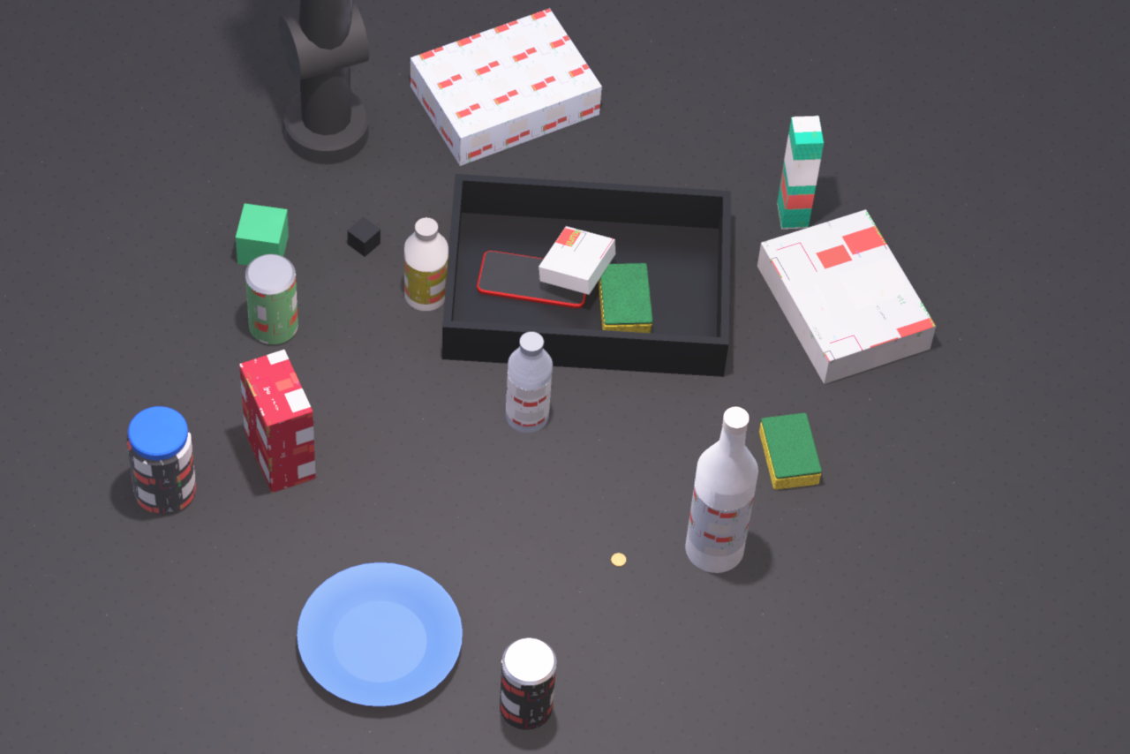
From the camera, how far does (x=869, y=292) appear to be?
13.121 ft

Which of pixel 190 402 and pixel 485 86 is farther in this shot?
pixel 485 86

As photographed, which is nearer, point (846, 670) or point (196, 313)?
point (846, 670)

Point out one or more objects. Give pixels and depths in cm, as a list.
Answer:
- box [577,260]: 399.5 cm
- bottle [529,385]: 381.9 cm

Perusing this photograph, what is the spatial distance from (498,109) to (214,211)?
421 mm

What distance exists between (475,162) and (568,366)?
0.372 m

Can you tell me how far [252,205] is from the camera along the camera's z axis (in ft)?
13.226

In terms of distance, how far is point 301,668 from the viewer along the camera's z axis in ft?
12.113

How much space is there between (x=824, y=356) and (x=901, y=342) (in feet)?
0.367

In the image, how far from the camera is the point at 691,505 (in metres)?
3.738

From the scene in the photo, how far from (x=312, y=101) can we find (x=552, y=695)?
3.150ft

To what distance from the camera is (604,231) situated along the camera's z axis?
13.464 ft

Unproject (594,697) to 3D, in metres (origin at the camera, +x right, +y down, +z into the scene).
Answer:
(0.037, 0.400, 3.688)

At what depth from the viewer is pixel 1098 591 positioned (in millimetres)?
3809

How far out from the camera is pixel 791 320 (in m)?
4.021

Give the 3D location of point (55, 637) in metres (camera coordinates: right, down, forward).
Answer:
(-0.639, 0.327, 3.701)

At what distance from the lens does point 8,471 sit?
3839mm

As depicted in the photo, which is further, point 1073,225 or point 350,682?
point 1073,225
